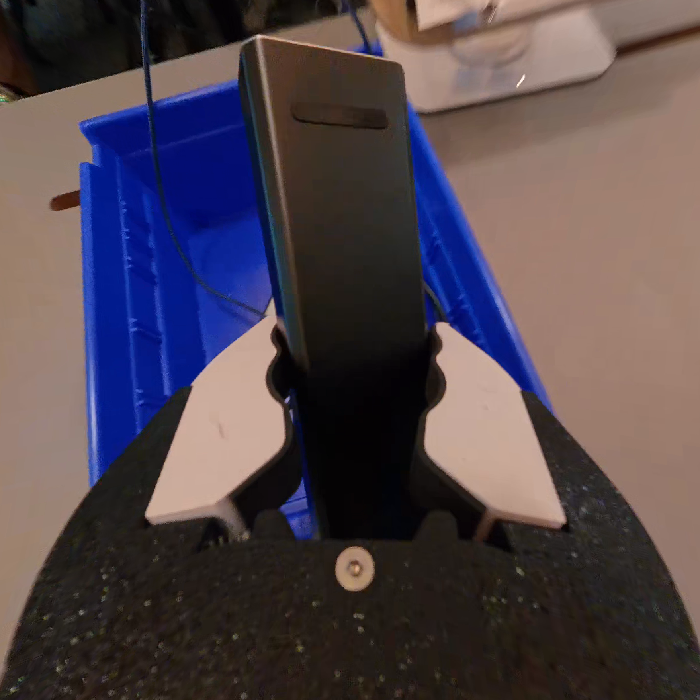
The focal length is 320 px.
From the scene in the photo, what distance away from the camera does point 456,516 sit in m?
0.07

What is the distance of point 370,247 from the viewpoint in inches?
3.95

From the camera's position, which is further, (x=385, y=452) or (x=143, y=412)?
(x=143, y=412)

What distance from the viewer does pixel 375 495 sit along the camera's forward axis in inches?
4.41

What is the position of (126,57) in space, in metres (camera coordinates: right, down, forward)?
(-0.982, -1.287, 1.429)

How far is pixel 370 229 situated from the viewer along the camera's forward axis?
0.10 m

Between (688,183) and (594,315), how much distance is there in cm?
16.6

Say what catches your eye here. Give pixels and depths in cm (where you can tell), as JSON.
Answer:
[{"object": "blue bin", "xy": [141, 297], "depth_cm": 21.8}, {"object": "thin dark cable", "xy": [157, 173]}, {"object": "long dark grey USB hub", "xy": [339, 198], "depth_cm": 9.5}]

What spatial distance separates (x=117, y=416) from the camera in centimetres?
17.2

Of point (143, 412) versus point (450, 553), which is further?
point (143, 412)

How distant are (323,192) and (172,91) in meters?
0.42

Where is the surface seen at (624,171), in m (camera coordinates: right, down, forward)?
(0.257, -0.168, 0.294)

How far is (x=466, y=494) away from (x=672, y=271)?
1.096 ft

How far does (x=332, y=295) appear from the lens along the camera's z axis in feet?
0.32

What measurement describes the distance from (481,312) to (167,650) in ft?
0.58

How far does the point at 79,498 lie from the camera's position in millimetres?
248

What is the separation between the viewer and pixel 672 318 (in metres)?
0.25

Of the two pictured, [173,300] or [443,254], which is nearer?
[443,254]
